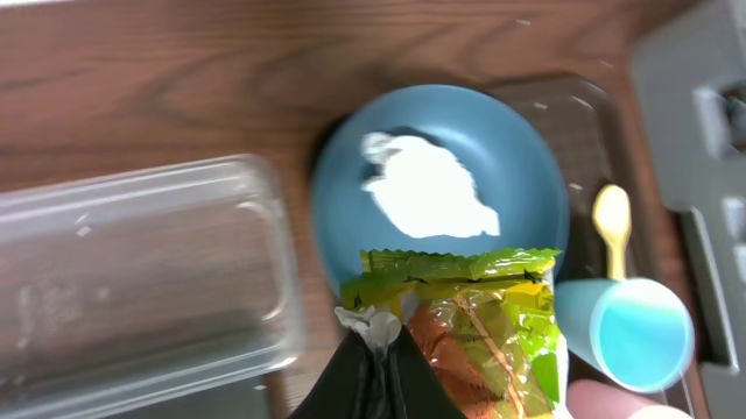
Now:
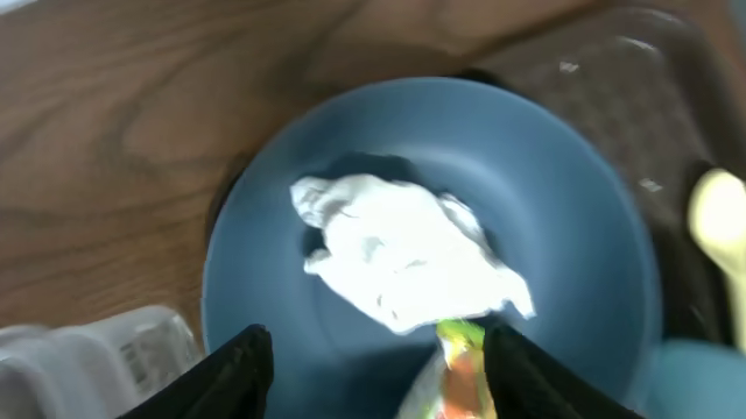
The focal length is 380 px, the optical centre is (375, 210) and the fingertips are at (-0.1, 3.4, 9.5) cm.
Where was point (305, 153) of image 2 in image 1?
[380, 119]
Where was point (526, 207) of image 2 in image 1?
[503, 177]
